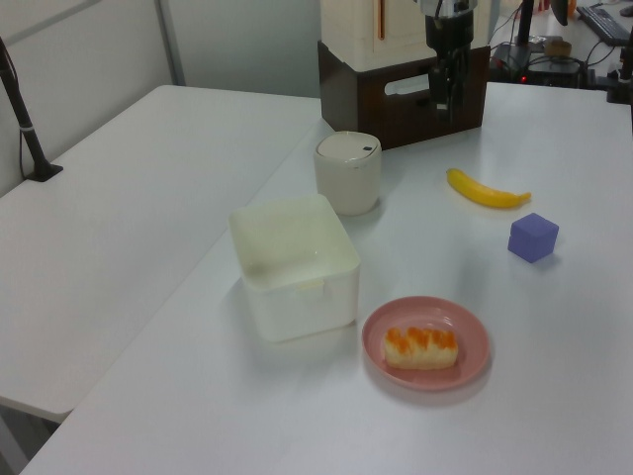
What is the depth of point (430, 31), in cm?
95.6
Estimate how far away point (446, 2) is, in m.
0.907
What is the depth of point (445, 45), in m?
0.953
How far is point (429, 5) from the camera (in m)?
0.923
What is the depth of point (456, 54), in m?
0.995
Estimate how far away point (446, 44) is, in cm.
95.2
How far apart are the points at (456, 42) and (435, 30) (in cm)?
3.8
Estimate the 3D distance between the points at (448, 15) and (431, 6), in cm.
3.0
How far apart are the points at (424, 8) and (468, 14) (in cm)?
7.2
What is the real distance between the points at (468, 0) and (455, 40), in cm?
6.1
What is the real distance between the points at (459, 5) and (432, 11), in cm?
4.1
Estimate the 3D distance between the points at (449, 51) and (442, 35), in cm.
3.3
